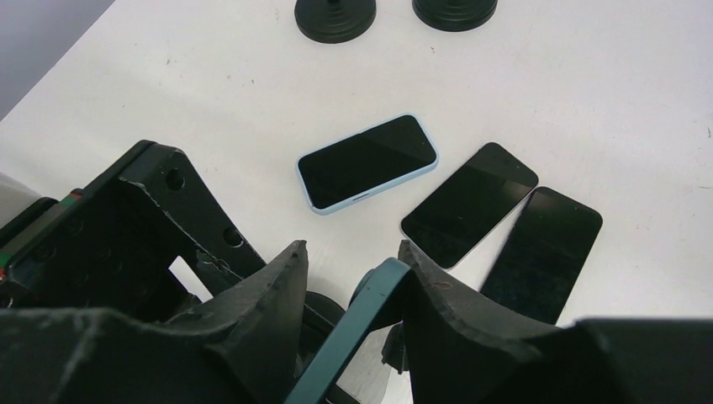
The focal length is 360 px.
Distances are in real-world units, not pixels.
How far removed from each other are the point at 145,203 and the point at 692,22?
630 mm

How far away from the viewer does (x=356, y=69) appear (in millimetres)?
468

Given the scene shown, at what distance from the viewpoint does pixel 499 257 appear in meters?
0.360

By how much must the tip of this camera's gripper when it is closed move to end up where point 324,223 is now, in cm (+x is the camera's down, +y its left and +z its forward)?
(0.2, 3.5, 24.5)

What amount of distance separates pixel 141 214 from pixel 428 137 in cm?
33.3

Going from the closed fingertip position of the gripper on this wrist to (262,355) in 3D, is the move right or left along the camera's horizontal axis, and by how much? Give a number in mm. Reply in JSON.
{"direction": "left", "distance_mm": 20}

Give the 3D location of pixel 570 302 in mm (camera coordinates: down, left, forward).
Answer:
(93, -203, 343)

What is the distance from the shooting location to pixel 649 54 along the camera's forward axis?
1.436 feet

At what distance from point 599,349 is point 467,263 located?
1.135 ft

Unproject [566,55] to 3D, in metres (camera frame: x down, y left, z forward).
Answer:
(-0.187, -0.260, 0.448)

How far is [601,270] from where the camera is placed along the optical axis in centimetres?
35.1

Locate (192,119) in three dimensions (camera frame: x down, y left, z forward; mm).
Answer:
(-110, 211, 463)

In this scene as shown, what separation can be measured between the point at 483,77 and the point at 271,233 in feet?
1.037

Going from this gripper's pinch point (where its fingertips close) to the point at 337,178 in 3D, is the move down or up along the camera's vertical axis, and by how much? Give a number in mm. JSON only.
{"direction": "up", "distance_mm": 47}

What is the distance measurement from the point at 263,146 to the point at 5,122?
0.371m

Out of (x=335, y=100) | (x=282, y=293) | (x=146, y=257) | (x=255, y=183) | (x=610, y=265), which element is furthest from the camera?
(x=335, y=100)

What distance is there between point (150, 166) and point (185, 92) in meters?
0.408

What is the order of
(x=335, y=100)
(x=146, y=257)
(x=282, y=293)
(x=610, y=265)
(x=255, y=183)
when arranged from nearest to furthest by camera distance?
(x=282, y=293)
(x=146, y=257)
(x=610, y=265)
(x=255, y=183)
(x=335, y=100)

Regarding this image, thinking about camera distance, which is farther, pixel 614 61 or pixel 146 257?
pixel 614 61

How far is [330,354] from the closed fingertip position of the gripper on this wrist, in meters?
0.056

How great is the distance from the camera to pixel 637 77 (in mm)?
427

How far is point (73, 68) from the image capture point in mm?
516

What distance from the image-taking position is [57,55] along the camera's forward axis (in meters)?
0.548

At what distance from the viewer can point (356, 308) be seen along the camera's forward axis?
0.351 feet

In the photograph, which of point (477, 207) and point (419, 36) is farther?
point (419, 36)

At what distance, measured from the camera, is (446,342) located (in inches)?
2.99

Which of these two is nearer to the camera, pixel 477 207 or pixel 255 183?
pixel 477 207
